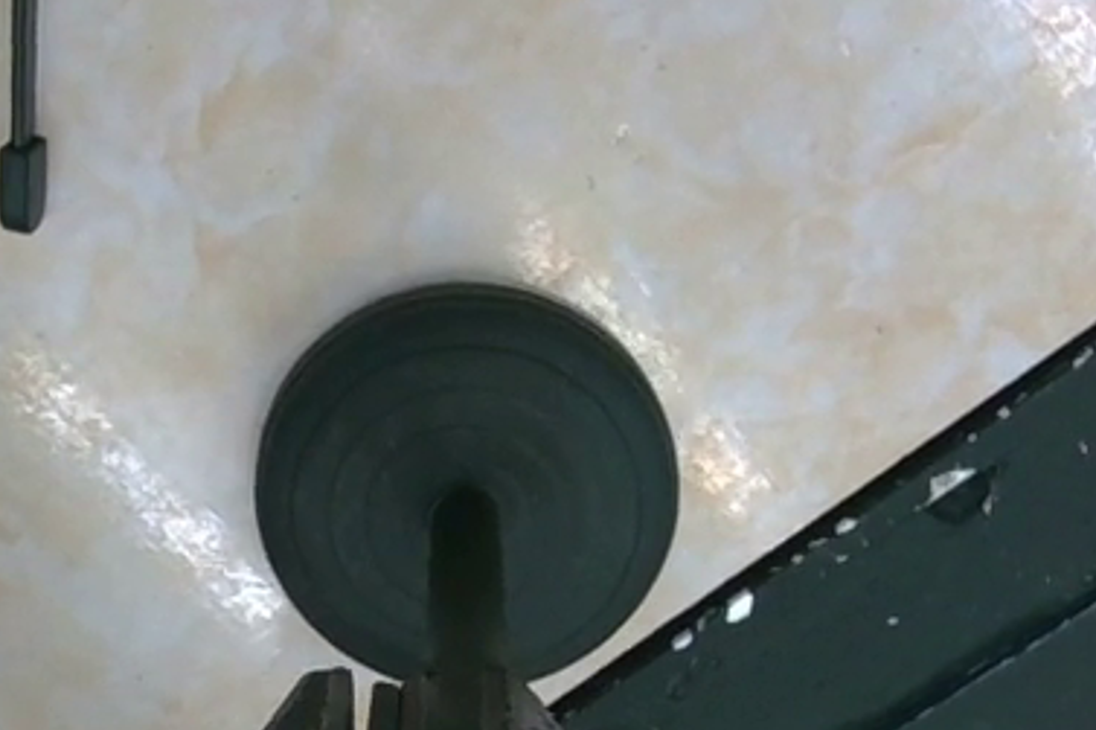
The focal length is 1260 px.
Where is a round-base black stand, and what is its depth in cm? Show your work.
Pixel: (472, 396)
Opposite edges: (257, 482), (675, 482)
Size in pixels = 675 − 257 = 418 px
Physical size ≈ 10.7 cm
Depth = focal length × physical size ÷ size in pixels = 1260 × 10.7 ÷ 418 = 32.3 cm
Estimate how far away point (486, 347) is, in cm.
30.7
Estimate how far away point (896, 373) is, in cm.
32.2
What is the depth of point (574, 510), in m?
0.32
